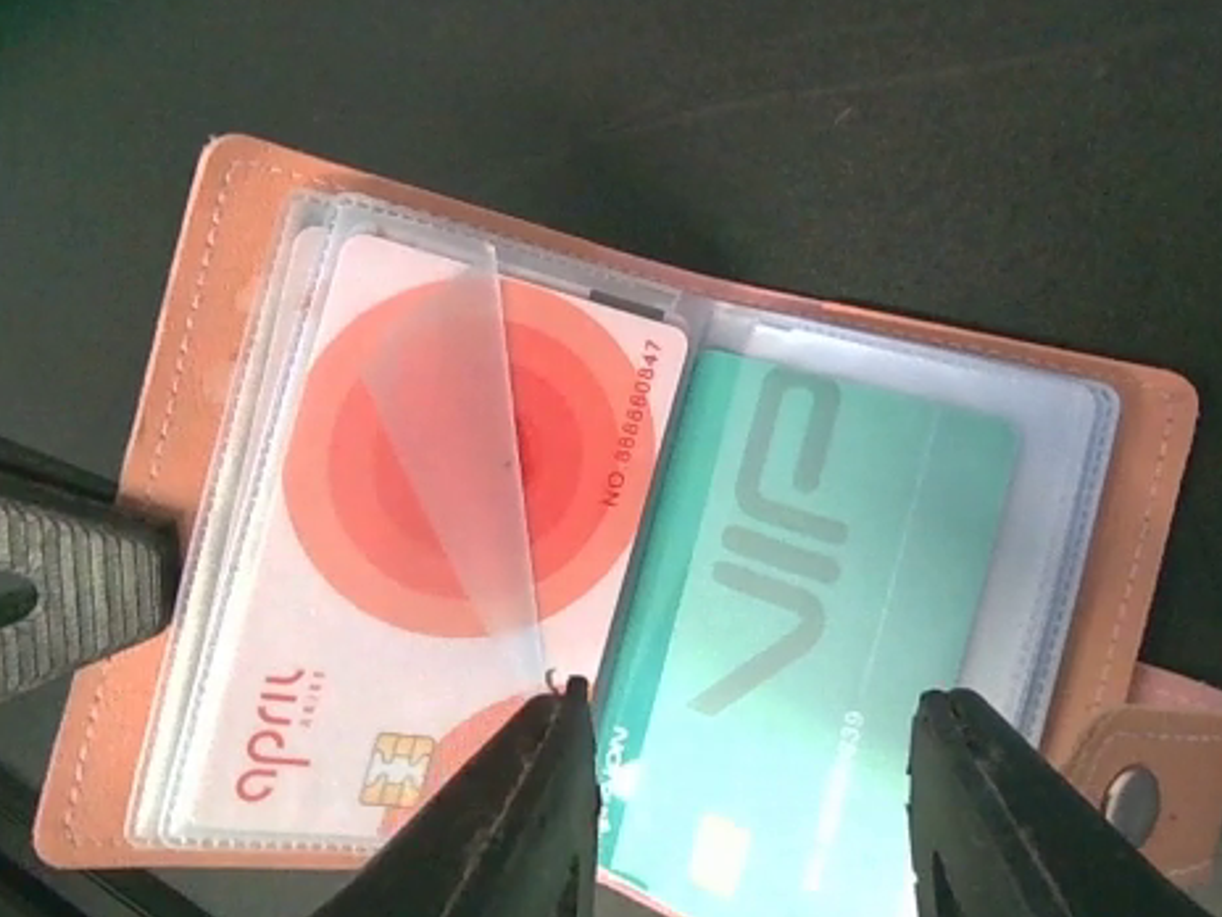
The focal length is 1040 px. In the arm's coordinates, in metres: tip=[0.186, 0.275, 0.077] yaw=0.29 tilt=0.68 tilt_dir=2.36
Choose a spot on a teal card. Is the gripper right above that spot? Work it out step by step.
Teal card: pixel (825, 509)
Going straight down, the gripper lands at: (904, 665)
Gap right in the picture: about -0.011 m
Gap up in the picture: about 0.023 m
Picture right, in the arm's axes = (cos(yaw), sin(yaw)) = (cos(0.29), sin(0.29)) = (0.958, 0.286)
Picture up, in the arm's axes = (-sin(yaw), cos(yaw)) = (-0.286, 0.958)
Move = gap right * picture right + gap up * picture up = -0.011 * (0.958, 0.286) + 0.023 * (-0.286, 0.958) = (-0.017, 0.019) m
Target = tip + move = (0.186, 0.275) + (-0.017, 0.019) = (0.169, 0.294) m
Length of the move = sqrt((-0.017)^2 + 0.019^2) = 0.025 m
Lined up (within 0.02 m)? 0.025 >= 0.02, so no
